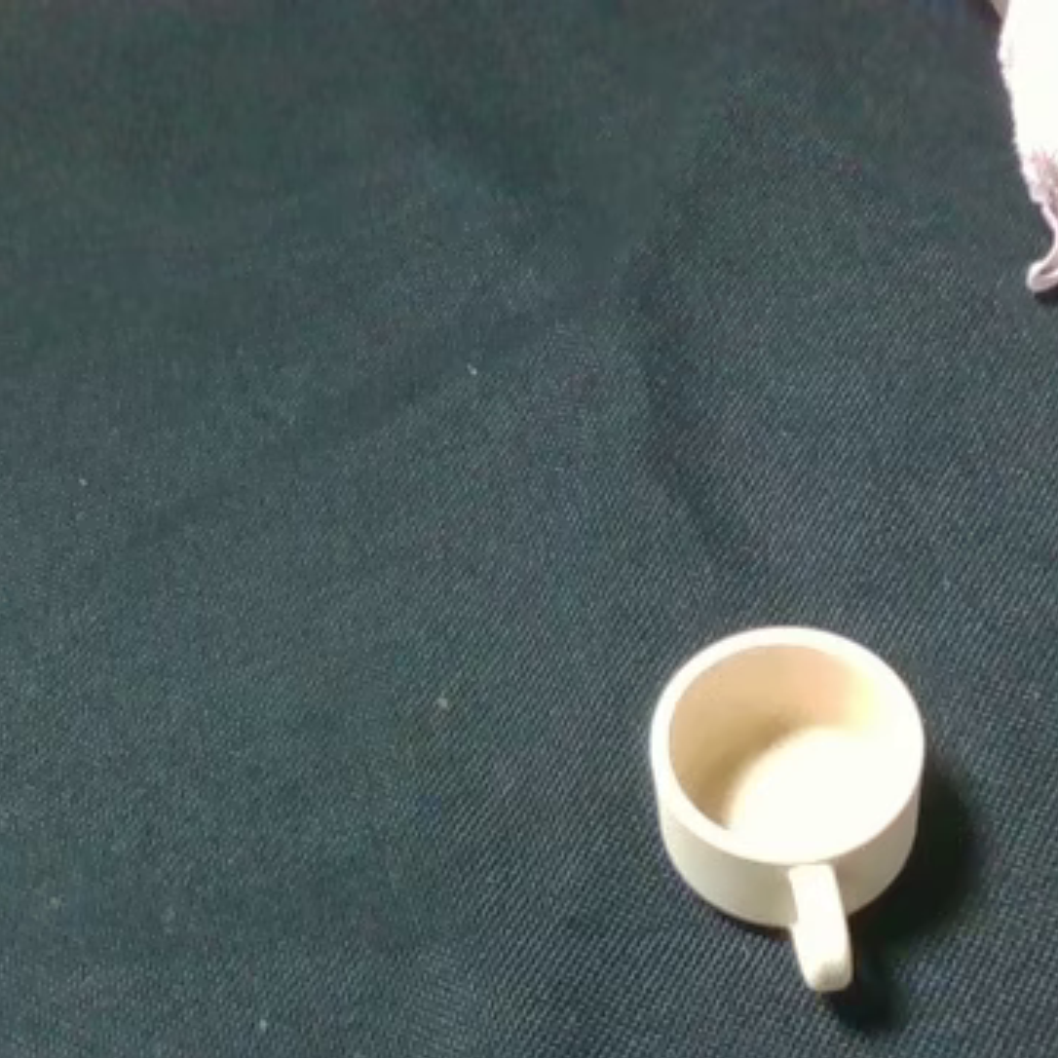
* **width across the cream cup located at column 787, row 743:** 2.2 inches.
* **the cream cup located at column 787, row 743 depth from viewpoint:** 15.7 inches.
